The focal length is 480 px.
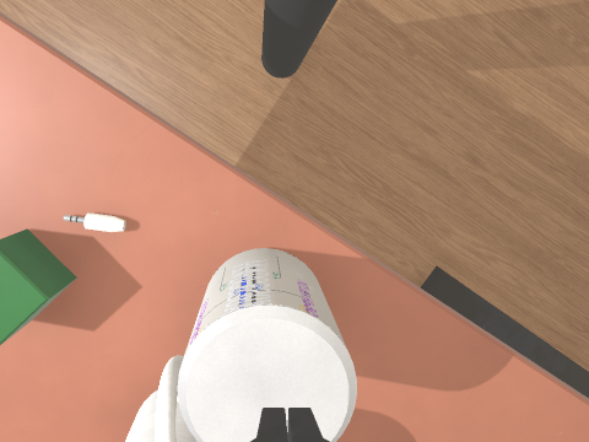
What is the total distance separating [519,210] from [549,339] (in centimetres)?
34.1

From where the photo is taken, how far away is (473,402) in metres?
0.322

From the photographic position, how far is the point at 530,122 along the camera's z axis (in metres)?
1.143

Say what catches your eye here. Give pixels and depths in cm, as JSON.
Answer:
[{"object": "can", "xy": [264, 351], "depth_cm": 18.8}, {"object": "cube", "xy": [7, 286], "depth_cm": 24.3}, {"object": "plug", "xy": [98, 222], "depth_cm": 27.3}]

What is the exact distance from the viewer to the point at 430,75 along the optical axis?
43.57 inches

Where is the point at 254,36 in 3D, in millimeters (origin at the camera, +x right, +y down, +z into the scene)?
(-90, -413, 1061)

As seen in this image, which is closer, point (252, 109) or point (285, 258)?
point (285, 258)

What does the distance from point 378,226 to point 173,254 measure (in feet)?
2.982

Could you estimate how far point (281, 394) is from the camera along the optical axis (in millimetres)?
192

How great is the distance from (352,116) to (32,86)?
903 millimetres

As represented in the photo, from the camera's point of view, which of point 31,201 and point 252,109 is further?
point 252,109

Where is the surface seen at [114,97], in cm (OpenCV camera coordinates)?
(-10.5, -7.2, 27.2)

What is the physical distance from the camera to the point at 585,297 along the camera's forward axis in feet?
4.027

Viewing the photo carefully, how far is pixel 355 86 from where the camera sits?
1097 mm

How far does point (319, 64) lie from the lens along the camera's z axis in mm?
1083

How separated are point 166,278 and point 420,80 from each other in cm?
96.0

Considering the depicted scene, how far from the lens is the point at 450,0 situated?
3.553 feet
